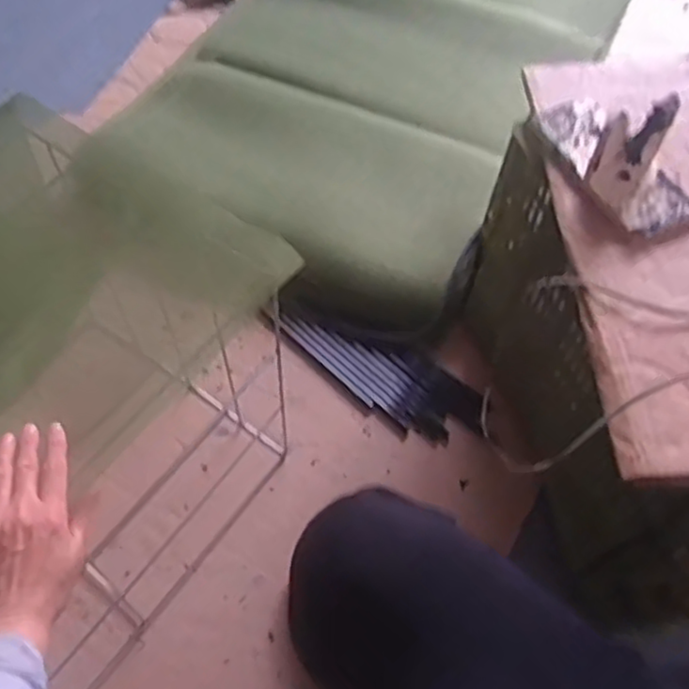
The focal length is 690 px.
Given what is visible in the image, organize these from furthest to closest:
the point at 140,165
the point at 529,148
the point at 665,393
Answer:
the point at 140,165 > the point at 529,148 > the point at 665,393

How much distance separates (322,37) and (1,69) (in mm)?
641

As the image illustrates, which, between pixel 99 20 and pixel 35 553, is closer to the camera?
pixel 35 553

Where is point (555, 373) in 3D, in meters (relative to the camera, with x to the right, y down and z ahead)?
(0.259, 0.040, 0.894)

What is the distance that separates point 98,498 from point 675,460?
69.1cm

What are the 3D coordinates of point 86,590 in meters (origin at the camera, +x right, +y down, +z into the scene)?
(-0.332, 0.317, 0.845)

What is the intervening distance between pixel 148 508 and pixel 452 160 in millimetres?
745

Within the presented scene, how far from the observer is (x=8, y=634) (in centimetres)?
44.2

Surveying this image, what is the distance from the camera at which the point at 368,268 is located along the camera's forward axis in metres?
1.099

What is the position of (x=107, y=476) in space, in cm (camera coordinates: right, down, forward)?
(-33.2, 18.5, 93.2)

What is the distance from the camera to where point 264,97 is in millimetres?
1264

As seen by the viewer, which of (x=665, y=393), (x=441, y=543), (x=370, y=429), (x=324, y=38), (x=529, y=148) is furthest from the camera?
(x=324, y=38)

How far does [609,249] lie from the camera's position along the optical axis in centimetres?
75.2

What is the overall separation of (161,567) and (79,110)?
3.005ft

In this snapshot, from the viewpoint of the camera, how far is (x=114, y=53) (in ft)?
4.658

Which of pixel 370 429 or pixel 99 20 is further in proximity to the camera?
pixel 99 20

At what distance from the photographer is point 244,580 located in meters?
0.870

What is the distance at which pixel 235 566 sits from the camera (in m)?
0.880

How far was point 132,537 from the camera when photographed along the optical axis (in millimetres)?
890

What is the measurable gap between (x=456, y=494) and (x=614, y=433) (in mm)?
362

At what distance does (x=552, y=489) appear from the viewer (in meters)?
0.849

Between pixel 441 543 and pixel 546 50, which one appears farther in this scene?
pixel 546 50

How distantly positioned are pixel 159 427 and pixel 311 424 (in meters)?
0.222
